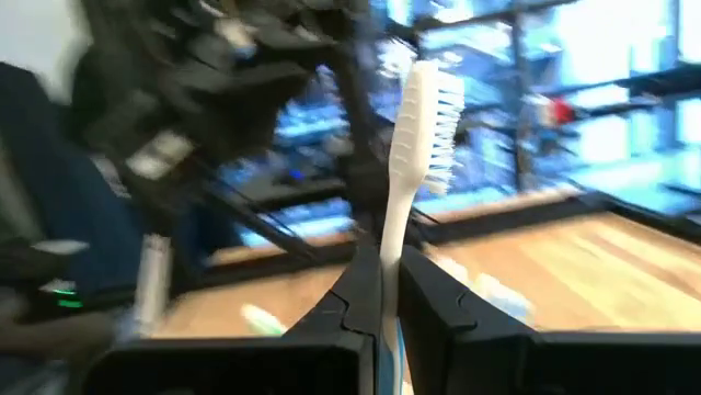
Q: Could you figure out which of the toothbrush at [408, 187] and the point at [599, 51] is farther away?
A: point at [599, 51]
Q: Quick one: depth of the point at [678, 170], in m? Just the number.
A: 3.061
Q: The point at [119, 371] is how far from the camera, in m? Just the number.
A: 0.035
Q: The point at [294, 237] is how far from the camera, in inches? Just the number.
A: 23.4
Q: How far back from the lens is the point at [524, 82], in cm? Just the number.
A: 317.5
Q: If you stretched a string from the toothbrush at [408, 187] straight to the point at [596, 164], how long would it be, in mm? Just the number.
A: 3950
